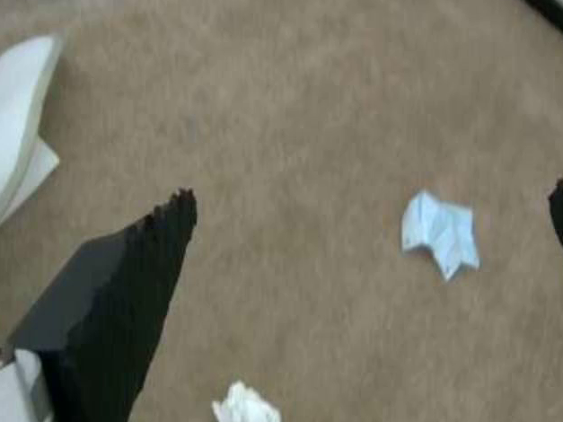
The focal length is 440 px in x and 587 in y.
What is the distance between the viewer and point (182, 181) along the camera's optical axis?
57.7cm

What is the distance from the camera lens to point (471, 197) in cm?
67.0

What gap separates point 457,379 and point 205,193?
1.187 ft

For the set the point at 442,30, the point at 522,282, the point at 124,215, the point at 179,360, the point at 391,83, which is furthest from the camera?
the point at 442,30

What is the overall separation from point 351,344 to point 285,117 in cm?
28.9

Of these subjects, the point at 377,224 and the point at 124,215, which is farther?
the point at 377,224

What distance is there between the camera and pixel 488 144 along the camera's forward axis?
74.4 cm

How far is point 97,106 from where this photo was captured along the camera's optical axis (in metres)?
0.609

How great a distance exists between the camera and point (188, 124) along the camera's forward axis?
62.6 cm

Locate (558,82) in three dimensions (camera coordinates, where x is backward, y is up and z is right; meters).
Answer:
(-0.908, 0.220, 0.629)

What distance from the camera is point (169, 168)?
58.3cm

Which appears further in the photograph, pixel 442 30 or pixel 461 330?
pixel 442 30

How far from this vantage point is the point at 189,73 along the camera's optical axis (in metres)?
0.675

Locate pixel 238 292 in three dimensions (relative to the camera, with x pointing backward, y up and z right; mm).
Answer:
(-516, -70, -48)

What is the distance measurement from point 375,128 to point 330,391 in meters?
0.352

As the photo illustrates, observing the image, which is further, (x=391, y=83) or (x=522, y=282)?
(x=391, y=83)

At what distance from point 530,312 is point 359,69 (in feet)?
1.362

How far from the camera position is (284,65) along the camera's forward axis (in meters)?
0.729

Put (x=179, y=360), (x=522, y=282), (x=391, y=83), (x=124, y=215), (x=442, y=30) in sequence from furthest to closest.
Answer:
1. (x=442, y=30)
2. (x=391, y=83)
3. (x=522, y=282)
4. (x=124, y=215)
5. (x=179, y=360)

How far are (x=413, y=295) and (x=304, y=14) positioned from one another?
1.507 ft

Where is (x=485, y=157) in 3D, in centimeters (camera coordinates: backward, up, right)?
(-72.6, 7.1, 36.0)

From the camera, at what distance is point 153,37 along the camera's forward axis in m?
0.697

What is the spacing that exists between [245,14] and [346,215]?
34.8cm
